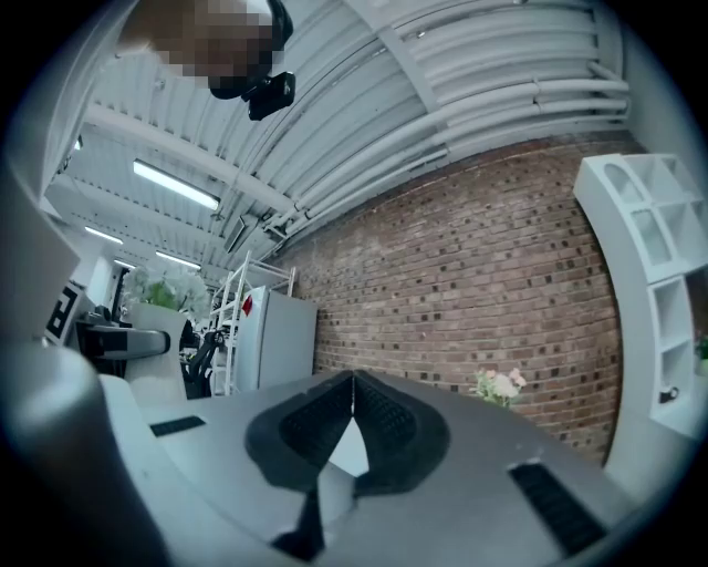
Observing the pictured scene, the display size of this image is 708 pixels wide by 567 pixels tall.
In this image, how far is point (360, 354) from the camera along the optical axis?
1192 mm

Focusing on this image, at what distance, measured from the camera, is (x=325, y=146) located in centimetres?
138.8

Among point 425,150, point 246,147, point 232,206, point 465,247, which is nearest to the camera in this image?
point 465,247

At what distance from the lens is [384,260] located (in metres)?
1.296

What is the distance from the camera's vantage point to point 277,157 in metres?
1.467

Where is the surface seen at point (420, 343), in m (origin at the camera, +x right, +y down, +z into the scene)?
(0.400, 0.368, 0.946)

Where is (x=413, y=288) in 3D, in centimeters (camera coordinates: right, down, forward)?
(38.8, 3.5, 108.2)

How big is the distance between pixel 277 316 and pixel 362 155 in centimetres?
144.0

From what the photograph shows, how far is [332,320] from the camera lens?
1.471 meters

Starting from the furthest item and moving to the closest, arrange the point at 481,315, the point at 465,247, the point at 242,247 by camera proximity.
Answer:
the point at 242,247 > the point at 465,247 > the point at 481,315

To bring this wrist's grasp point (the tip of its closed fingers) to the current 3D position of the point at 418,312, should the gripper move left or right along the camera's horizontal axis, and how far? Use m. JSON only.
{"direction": "right", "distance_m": 0.410}

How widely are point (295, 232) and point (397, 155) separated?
152.5 cm

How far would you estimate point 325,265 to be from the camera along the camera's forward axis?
1.755 m

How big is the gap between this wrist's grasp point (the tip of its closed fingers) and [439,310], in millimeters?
980

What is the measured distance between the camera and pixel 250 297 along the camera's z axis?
1.256 metres

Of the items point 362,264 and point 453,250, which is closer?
point 453,250

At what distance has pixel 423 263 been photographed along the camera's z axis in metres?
1.083

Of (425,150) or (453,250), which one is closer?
(453,250)

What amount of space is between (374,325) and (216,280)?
16.700ft

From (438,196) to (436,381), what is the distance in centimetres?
128.6

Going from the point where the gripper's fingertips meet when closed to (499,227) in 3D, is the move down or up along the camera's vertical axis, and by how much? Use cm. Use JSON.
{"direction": "up", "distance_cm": 39.4}

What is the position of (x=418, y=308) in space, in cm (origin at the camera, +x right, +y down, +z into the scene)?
(40.5, 16.0, 102.1)

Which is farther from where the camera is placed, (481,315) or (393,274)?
(393,274)

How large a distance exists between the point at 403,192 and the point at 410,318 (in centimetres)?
110.5

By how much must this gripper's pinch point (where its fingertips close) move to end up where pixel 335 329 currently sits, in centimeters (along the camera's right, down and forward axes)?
(-16.1, 34.8, 130.8)

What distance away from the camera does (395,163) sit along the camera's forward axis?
1.177m

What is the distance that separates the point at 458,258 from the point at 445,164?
91.0 cm
